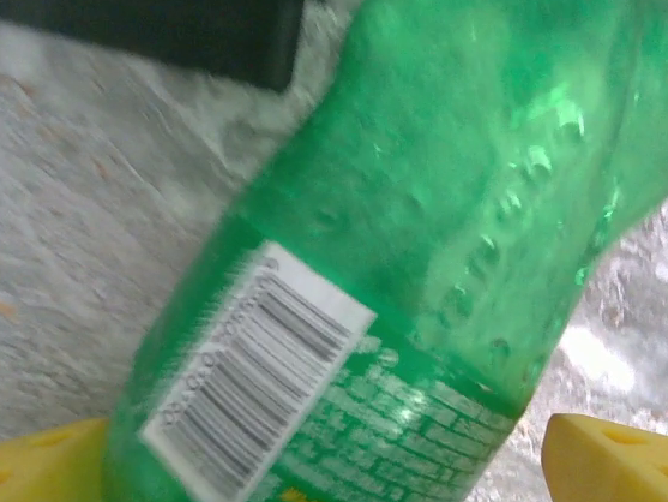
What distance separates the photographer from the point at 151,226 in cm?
10.9

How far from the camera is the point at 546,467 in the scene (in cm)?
9.2

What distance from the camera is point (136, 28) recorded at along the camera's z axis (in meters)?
0.097

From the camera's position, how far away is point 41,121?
0.104 m

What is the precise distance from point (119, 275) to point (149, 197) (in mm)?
19

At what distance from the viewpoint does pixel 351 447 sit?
65 mm

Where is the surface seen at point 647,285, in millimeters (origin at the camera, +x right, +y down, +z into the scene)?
(96, 11, 144)

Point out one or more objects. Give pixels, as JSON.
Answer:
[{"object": "green bottle", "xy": [416, 219]}]

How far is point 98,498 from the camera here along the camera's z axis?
0.079 m

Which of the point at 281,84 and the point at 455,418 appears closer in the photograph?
the point at 455,418

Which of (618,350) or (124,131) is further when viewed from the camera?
(618,350)

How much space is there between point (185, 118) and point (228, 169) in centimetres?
1.6

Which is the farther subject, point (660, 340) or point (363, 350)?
point (660, 340)

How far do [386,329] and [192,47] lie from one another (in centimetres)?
7.7

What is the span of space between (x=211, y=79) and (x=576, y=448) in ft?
0.360

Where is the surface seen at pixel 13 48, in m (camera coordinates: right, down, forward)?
(-0.071, -0.045, 0.103)

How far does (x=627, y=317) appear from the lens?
142mm

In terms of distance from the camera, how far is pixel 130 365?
0.106 metres
